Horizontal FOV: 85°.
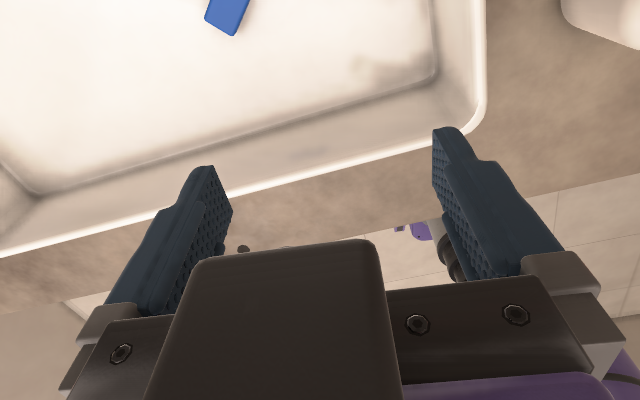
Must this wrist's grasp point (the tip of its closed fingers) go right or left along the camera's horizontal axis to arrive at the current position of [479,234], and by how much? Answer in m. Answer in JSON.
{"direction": "right", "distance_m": 0.042}

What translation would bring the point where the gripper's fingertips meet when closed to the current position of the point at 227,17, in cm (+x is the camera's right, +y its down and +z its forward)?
(-9.7, -17.5, 20.0)

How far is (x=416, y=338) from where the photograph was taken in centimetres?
6.4

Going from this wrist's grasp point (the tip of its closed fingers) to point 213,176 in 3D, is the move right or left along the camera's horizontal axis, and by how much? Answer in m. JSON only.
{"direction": "left", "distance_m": 0.048}

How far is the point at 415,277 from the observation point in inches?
76.25

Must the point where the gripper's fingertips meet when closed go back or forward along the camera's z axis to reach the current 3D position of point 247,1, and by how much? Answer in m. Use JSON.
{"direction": "forward", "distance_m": 0.192}

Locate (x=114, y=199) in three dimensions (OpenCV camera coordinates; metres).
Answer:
(-0.256, -0.001, 0.434)

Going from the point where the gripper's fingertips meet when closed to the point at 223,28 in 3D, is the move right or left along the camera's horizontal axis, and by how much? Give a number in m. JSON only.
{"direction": "left", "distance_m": 0.103}

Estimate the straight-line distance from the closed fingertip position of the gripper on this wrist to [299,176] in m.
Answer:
0.196

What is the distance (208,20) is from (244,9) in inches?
1.55

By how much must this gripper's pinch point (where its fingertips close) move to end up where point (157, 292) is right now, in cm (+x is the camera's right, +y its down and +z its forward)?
(-4.9, 3.8, -5.8)

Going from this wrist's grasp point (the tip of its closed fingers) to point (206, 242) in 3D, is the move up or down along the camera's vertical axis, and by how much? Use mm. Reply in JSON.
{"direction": "down", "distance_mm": 29}

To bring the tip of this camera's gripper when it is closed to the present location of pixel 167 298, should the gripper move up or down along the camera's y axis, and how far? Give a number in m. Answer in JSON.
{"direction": "down", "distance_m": 0.041}

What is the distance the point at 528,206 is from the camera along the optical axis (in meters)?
0.098

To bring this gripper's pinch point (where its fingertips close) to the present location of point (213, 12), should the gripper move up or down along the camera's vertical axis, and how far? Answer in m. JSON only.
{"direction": "up", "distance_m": 0.179}

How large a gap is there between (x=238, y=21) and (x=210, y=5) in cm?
3.0

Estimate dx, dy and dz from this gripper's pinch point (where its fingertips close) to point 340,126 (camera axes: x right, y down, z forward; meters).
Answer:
(0.021, -0.072, 0.240)

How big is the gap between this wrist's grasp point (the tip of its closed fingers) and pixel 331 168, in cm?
18.9

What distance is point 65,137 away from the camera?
0.462 m

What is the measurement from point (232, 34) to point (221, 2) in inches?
1.20
